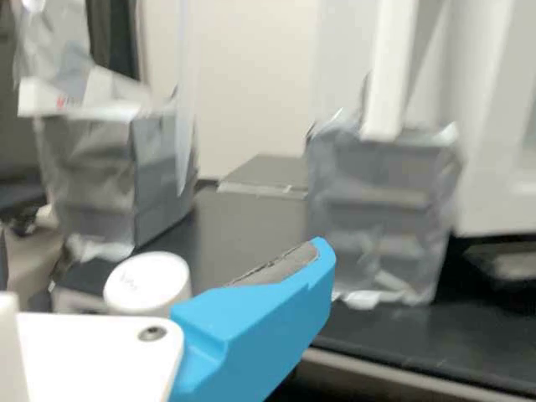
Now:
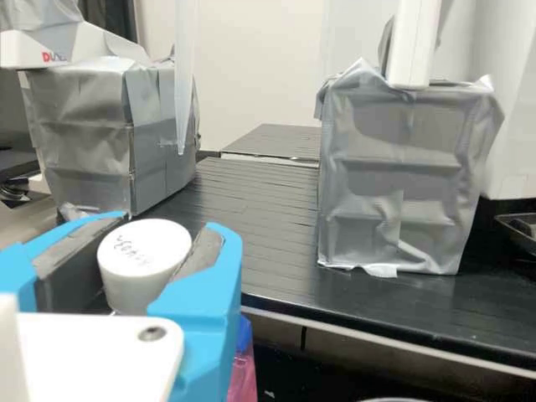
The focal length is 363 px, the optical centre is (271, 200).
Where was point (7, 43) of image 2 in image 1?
[26, 90]
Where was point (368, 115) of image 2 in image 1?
[347, 161]
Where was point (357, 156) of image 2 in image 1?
[338, 196]
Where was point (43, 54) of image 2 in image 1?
[58, 101]
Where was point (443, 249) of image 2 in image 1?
[417, 280]
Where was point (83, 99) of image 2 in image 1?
[93, 141]
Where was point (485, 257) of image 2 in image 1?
[459, 287]
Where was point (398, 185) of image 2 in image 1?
[375, 222]
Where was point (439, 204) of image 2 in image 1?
[412, 240]
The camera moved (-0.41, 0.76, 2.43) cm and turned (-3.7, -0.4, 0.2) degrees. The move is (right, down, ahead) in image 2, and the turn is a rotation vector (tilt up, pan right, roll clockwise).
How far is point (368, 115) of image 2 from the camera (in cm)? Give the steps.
Match in image 1: (347, 161)
Lens distortion: small
With the camera's turn undone = (347, 161) rotated by (3.7, 0.4, -0.2) degrees = (350, 137)
Parallax in y = 137 - 115 = 22 px
Pixels from centre = 137 - 200 = -63 px
Depth = (focal length × move down - pixels from centre × move ahead) / parallax = (363 × 0.76 - (-63) × 2.43) / 22 = (275.88 - (-153.09)) / 22 = 428.97 / 22 = 19.5 cm
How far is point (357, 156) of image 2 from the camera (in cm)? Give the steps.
Match in image 1: (338, 196)
Lens distortion: small
With the camera's turn undone = (338, 196) rotated by (3.7, 0.4, -0.2) degrees = (341, 172)
Parallax in x = 341 - 357 = -16 px
Pixels from centre = 341 - 271 = 70 px
Depth = (focal length × move right - pixels from centre × move ahead) / parallax = (363 × (-0.41) - 70 × 2.43) / (-16) = (-148.83 - 170.1) / (-16) = -318.93 / (-16) = 19.9 cm
